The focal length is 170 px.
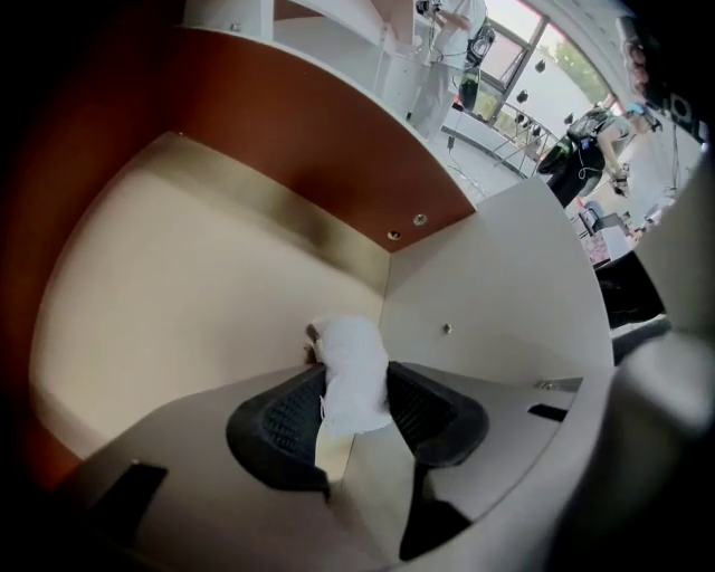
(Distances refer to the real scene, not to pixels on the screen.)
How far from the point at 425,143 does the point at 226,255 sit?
0.149m

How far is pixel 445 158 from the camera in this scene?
129.7 cm

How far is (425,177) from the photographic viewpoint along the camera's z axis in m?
0.099

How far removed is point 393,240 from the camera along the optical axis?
164 millimetres

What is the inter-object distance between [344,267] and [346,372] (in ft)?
0.285

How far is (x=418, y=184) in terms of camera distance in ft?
0.347

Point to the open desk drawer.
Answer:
(169, 292)

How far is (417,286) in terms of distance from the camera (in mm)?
138

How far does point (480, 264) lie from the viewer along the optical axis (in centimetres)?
9.9

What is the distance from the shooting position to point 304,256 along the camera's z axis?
13.0 cm

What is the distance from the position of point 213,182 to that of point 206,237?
49 mm

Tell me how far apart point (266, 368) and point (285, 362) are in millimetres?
13

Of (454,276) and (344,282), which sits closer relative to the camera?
(454,276)

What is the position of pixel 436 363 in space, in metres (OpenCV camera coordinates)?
(0.053, 0.053, 0.100)

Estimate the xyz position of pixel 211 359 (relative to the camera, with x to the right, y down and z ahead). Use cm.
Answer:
(-9.0, 4.6, 8.1)

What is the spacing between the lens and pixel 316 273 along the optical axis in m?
0.133

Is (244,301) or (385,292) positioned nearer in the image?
(244,301)

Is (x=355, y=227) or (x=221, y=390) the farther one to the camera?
(x=355, y=227)
